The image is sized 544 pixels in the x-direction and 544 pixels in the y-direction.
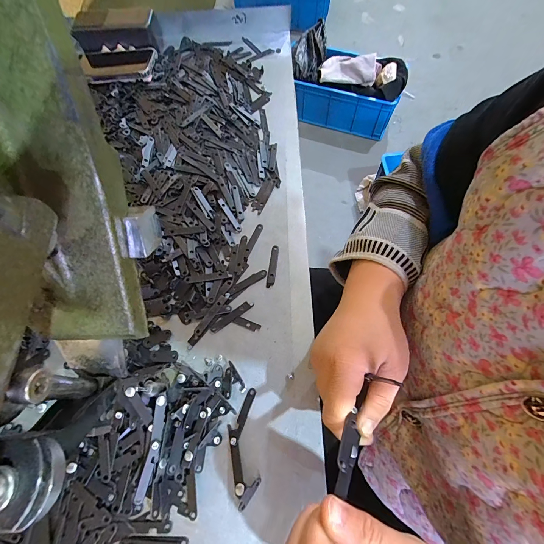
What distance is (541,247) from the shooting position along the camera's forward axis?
16.7 centimetres

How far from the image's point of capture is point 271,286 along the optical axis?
0.34 metres

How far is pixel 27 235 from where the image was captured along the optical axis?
0.09 metres

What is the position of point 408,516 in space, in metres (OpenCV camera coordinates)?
(0.149, 0.266, 0.323)

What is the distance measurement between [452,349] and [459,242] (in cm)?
7.8

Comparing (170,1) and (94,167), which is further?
(170,1)

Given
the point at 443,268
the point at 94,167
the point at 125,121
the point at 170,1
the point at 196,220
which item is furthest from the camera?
the point at 170,1

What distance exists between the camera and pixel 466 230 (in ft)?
0.68

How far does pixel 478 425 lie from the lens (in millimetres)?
196

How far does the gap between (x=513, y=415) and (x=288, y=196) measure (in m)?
0.31

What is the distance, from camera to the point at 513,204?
0.576ft

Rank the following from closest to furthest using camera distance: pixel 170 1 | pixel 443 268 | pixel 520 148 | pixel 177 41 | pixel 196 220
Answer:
pixel 520 148, pixel 443 268, pixel 196 220, pixel 177 41, pixel 170 1

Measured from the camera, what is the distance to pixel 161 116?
0.43 metres

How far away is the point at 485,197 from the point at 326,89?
141.3 cm

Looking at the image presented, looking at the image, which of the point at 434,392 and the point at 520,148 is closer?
the point at 520,148

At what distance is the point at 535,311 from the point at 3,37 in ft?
0.88

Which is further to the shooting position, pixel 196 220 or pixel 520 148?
pixel 196 220

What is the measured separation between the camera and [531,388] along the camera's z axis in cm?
17.3

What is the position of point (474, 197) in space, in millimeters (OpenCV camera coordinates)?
(141, -53, 203)

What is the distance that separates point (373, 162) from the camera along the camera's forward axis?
4.976 feet

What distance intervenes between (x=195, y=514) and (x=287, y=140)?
0.45 m

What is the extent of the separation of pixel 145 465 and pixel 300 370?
0.16 meters

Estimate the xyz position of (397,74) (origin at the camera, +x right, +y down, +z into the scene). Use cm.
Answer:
(54.4, -85.5, 124.7)
